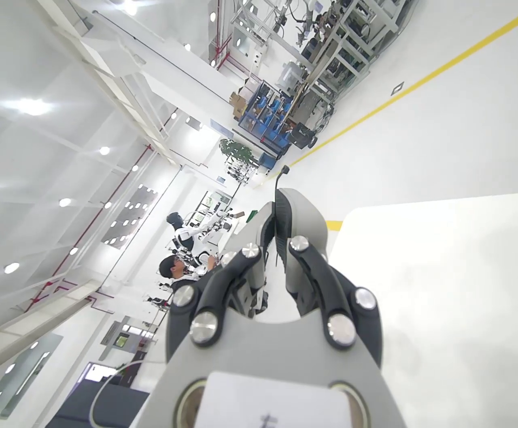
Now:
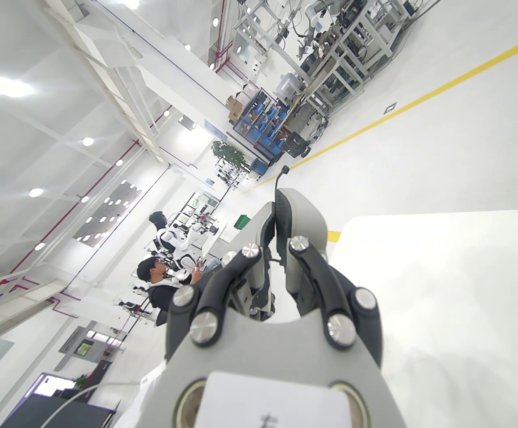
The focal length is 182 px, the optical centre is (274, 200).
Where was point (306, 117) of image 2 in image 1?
[311, 106]
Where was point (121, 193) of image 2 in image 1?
[139, 197]
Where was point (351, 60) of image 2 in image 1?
[354, 41]
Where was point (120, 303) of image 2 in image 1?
[149, 299]
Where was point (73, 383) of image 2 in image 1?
[115, 371]
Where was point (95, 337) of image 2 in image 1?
[130, 330]
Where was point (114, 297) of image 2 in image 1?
[143, 293]
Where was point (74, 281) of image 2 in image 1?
[107, 281]
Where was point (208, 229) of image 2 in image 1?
[222, 226]
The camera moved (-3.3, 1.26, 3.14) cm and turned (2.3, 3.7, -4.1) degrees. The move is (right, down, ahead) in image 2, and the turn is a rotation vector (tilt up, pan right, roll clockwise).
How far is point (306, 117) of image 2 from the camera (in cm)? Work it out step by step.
Match in image 1: (311, 106)
Lens distortion: small
Without the rotation = (311, 106) rotated by (-2.3, -3.7, 4.1) degrees = (304, 118)
Disparity in x = 304 - 306 = -2 px, too small to triangulate
Estimated depth ≈ 433.5 cm
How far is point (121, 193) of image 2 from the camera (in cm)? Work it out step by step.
Match in image 1: (139, 197)
Lens distortion: small
Without the rotation = (139, 197) rotated by (-2.3, -3.7, 4.1) degrees = (120, 194)
Disparity in x = 120 - 121 = -1 px, too small to triangulate
Estimated depth ≈ 596.5 cm
